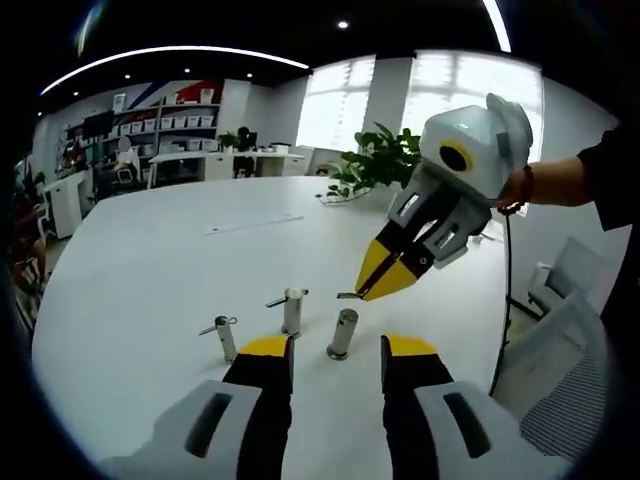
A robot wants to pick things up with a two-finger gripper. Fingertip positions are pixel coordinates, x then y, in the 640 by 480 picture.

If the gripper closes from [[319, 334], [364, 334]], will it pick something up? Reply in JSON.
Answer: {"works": true}

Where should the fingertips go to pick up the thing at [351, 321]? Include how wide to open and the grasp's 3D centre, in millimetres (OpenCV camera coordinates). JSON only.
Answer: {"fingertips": [[326, 336], [356, 328]], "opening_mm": 37, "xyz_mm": [9, 95, 212]}

